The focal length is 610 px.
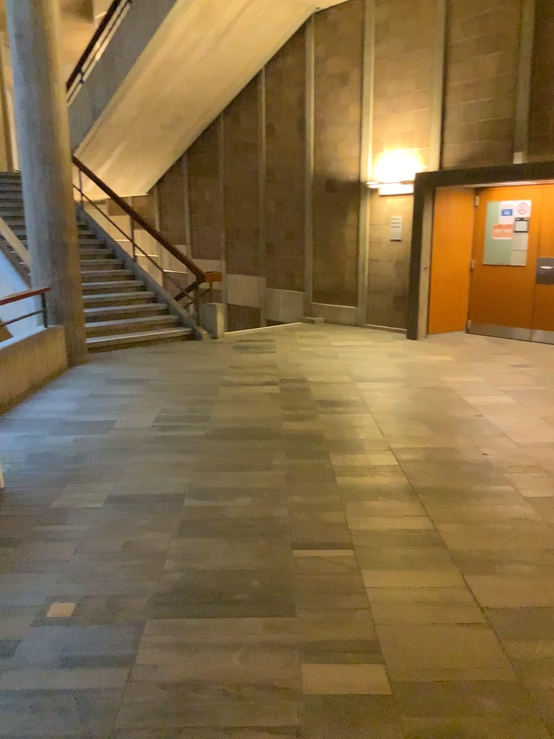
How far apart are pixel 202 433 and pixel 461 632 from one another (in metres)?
2.65

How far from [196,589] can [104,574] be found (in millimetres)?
447

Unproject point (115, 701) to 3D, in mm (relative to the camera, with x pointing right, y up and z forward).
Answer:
(-528, -1120, 2018)

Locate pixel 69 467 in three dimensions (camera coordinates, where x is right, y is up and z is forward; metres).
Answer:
(-1.35, -0.69, 4.00)

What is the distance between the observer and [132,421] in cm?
491

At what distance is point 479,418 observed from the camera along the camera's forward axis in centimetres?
492

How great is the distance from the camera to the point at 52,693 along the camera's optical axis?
6.77 ft

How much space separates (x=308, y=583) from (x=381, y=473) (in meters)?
1.34

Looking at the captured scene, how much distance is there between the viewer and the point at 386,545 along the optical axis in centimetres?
300

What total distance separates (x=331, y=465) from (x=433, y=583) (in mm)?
1411

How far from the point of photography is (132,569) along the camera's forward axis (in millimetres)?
2805

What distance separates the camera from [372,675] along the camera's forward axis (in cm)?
213

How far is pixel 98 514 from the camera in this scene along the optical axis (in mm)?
3346

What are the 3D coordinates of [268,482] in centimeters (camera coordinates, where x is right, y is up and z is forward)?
(-5, -74, 376)

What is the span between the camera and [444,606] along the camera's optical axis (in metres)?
2.51

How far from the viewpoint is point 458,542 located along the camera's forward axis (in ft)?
9.94

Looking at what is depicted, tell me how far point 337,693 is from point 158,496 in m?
1.78

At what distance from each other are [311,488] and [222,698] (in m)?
1.73
